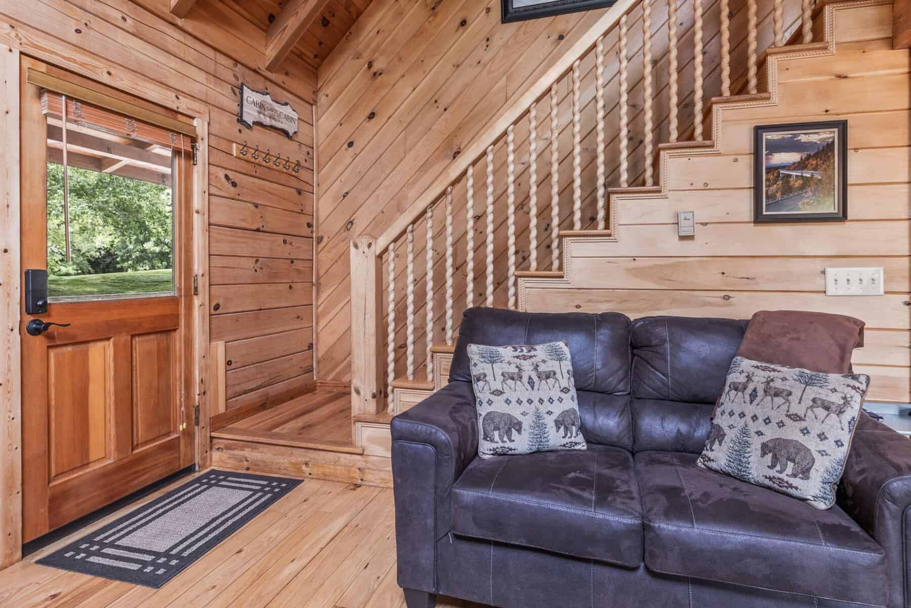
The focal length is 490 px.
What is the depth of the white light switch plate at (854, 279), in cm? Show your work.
Edges: (824, 282), (884, 281)
True size ~ 25.9 cm
Apparent size = sqrt((884 - 824)**2 + (282 - 281)**2) = 60 px
Depth = focal length * true size / apparent size = 490 * 25.9 / 60 = 211.5 cm
